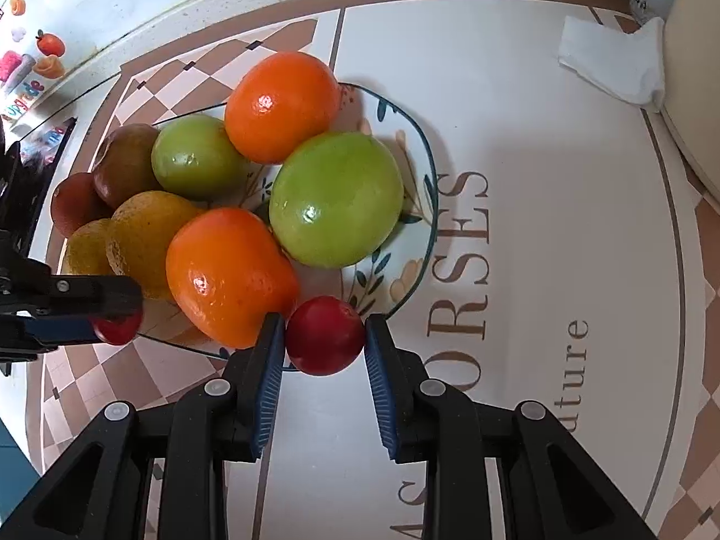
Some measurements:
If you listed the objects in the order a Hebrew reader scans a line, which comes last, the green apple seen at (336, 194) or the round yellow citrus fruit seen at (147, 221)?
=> The round yellow citrus fruit.
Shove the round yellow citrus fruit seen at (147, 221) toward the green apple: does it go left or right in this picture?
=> Right.
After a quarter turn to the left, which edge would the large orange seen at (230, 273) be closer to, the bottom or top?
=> Bottom.
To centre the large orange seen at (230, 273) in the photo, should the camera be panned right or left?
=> Left.
